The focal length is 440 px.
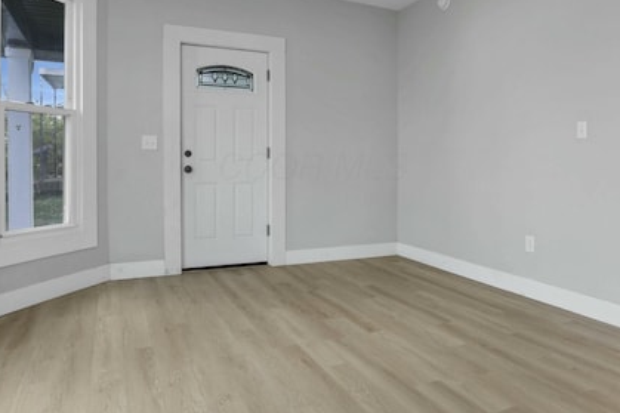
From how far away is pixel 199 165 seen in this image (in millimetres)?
3953

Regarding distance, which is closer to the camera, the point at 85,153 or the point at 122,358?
the point at 122,358

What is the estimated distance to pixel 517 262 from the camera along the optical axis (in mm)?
3379

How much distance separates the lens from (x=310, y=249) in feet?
14.4

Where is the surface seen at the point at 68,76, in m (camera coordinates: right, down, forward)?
(-1.84, -1.00, 3.26)

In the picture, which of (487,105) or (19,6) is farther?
(487,105)

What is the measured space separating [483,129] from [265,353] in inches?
99.1

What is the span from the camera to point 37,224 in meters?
3.16

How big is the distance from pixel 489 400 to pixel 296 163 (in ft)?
9.18

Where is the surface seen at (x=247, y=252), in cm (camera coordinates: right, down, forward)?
(-59, 42, 423)

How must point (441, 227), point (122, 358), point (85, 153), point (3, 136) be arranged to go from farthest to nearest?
1. point (441, 227)
2. point (85, 153)
3. point (3, 136)
4. point (122, 358)

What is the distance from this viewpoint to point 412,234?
179 inches

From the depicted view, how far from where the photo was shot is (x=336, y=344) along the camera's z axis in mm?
2490

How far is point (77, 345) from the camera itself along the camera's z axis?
2458mm

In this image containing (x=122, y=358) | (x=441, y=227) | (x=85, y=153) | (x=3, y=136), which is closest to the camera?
(x=122, y=358)

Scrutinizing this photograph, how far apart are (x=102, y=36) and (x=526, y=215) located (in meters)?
3.60

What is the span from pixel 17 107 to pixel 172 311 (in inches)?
67.5

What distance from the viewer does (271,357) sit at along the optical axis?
2325 mm

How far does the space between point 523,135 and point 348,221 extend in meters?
1.89

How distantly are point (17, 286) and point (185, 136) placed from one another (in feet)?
5.50

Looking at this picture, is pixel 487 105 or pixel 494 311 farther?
pixel 487 105

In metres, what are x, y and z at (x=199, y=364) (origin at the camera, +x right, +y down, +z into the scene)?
(-0.55, 0.77, 2.24)

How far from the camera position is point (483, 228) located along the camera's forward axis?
3683 millimetres
